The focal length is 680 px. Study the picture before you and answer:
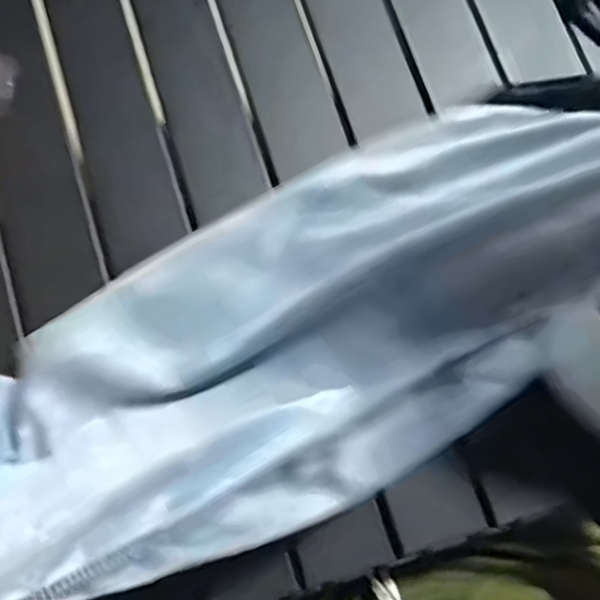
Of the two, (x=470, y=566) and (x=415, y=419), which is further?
(x=470, y=566)

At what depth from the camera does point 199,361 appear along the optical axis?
37.1 centimetres

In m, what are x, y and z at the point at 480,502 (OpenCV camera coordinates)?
(0.103, 0.119, 0.418)

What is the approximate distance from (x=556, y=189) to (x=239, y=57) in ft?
0.802

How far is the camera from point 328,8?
484mm

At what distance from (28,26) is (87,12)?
0.041 m

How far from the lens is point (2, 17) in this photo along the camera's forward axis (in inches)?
17.49

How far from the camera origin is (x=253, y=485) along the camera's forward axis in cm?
30.3

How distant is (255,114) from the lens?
0.457 meters

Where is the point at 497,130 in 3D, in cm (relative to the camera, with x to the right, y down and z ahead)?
(10.0, -8.9, 37.3)

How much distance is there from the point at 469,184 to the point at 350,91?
0.151 metres

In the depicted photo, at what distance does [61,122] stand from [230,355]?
199 millimetres

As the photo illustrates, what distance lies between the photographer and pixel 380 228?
1.265 ft

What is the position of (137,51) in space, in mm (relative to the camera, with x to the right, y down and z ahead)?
(-112, -170, 458)

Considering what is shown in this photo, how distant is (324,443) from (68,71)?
30.5 cm

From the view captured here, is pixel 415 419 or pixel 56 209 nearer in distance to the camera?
pixel 415 419

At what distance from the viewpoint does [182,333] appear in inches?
14.83

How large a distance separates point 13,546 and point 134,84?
1.026 ft

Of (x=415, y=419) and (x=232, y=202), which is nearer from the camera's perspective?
(x=415, y=419)

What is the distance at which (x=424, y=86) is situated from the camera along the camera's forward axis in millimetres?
481

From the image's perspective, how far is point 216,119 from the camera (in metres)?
0.453
